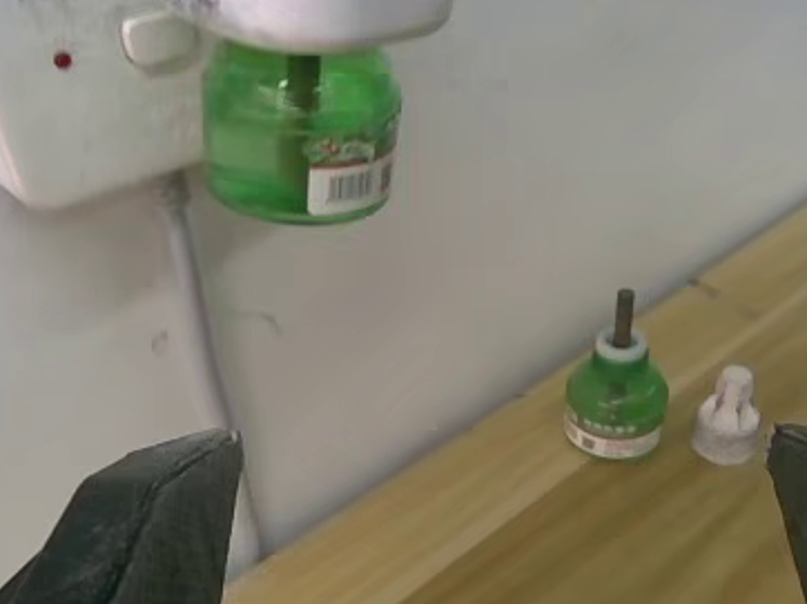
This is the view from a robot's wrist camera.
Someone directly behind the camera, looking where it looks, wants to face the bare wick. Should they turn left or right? right
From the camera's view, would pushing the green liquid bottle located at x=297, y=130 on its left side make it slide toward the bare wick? yes
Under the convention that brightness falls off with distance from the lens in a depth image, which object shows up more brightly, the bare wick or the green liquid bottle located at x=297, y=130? the green liquid bottle
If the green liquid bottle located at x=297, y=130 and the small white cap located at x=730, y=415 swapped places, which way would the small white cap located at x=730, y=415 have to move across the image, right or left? left
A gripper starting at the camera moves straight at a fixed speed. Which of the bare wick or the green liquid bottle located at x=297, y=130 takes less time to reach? the green liquid bottle
